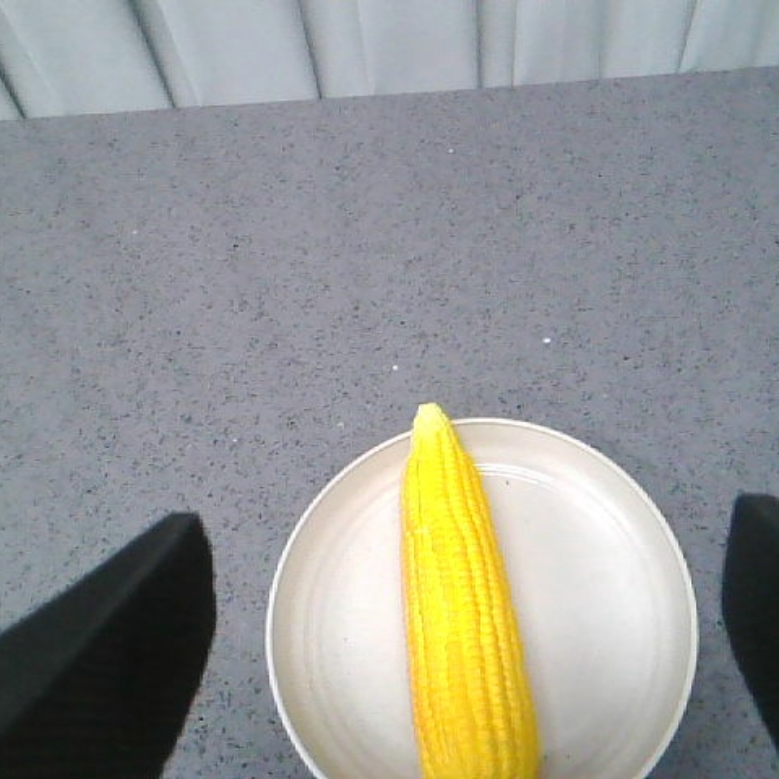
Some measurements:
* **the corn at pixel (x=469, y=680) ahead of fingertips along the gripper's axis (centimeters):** 15.3
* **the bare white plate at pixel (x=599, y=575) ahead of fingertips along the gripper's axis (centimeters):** 22.0
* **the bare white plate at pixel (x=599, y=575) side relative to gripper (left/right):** right
